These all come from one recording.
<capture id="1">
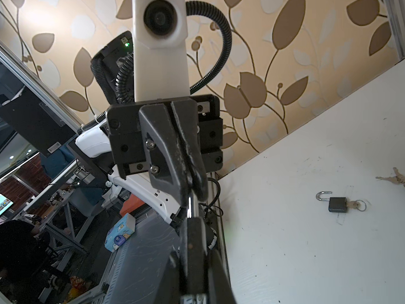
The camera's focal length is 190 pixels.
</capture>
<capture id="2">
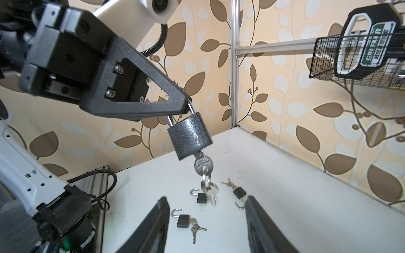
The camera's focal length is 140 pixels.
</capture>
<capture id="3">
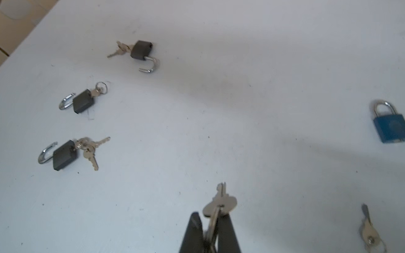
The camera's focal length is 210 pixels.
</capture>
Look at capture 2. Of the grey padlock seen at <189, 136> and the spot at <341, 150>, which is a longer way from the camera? the spot at <341, 150>
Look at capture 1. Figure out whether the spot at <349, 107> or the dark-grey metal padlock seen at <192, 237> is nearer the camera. the dark-grey metal padlock seen at <192, 237>
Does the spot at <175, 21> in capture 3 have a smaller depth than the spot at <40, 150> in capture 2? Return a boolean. true
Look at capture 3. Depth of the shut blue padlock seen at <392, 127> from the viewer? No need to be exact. 20cm
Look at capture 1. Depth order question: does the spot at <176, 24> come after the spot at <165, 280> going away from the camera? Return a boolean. true
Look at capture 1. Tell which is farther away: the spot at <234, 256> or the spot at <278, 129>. the spot at <278, 129>
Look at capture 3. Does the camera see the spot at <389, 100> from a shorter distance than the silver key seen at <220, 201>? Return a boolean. false
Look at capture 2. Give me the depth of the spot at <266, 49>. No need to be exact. 62cm
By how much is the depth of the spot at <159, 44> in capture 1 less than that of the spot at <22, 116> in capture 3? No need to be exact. 25cm
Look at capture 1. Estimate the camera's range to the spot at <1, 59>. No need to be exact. 61cm
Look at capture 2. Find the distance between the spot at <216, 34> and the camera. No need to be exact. 73cm
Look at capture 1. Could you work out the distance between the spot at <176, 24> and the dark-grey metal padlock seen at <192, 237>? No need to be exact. 13cm
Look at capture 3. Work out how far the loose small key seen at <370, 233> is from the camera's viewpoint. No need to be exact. 18cm
